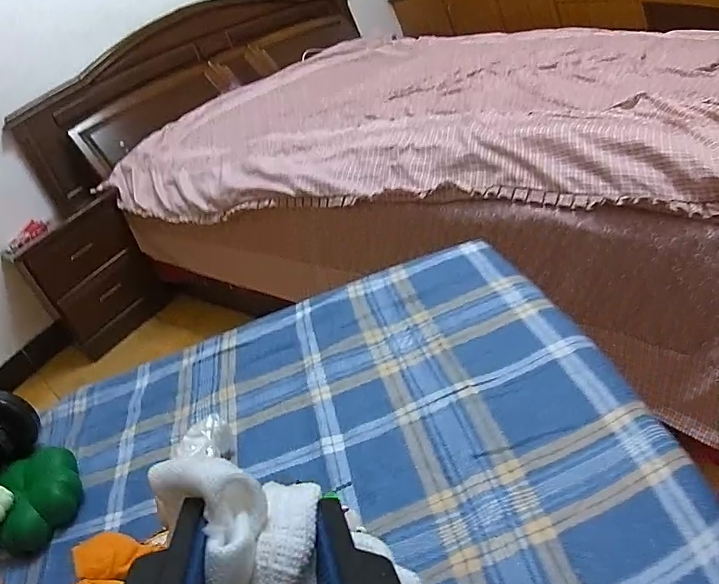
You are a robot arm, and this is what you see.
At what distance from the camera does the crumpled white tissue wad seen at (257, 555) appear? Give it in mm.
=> 96 mm.
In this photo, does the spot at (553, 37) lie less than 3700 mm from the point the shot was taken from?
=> Yep.
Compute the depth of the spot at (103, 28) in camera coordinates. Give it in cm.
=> 181.2 cm.
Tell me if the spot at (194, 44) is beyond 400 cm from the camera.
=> Nope.
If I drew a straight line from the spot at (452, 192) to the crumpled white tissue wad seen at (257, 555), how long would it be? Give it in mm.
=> 757 mm.
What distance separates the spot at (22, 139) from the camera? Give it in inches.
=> 63.6 in.
